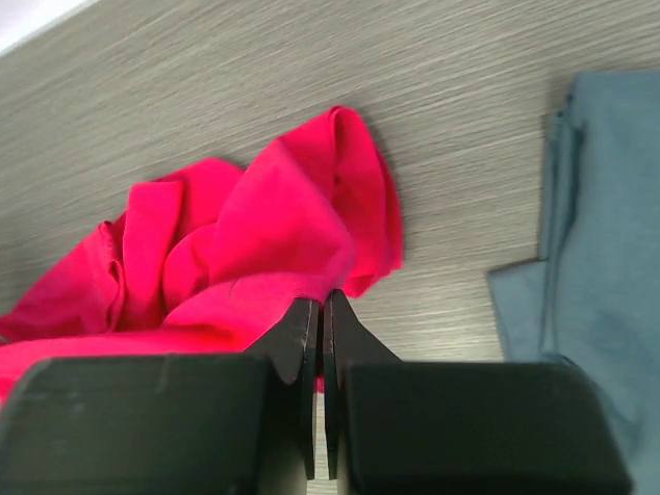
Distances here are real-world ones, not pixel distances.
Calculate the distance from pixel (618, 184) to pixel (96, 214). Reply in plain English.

The real-world distance between pixel (618, 184) and pixel (96, 214) is approximately 15.6in.

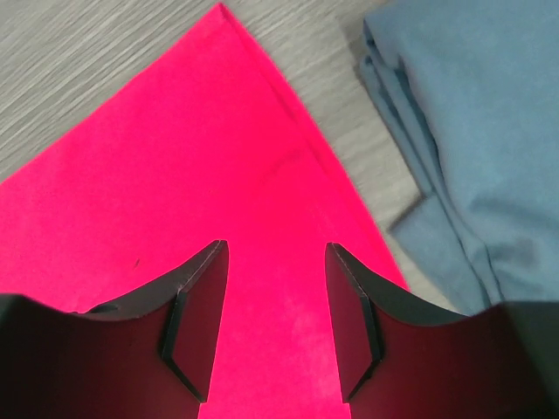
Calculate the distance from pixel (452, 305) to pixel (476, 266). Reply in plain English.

The real-world distance between pixel (452, 305) and pixel (476, 266) is approximately 1.3in.

